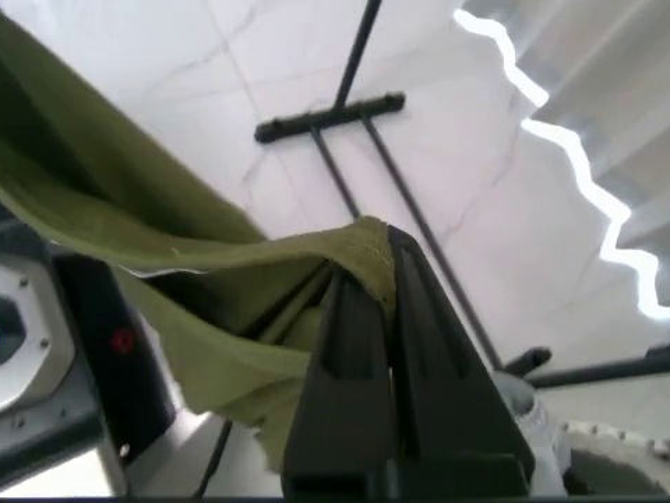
What distance separates the surface at x=425, y=25 from the camera? It's 133.5 centimetres away.
What depth would a depth sensor at the camera report for the surface at x=260, y=45? Roughly 116.4 centimetres.
Find the distance between the surface at x=471, y=217 and the camera. Looks like 111.6 centimetres.
Tell me how far into the scene the surface at x=191, y=136 sits, measured from the camera. 102.0 centimetres or so.
Along the viewing direction, how far away is the surface at x=630, y=315? About 112.3 centimetres from the camera.
Answer this for the image: the surface at x=504, y=132 closer to the camera than the surface at x=660, y=35? True or false? false
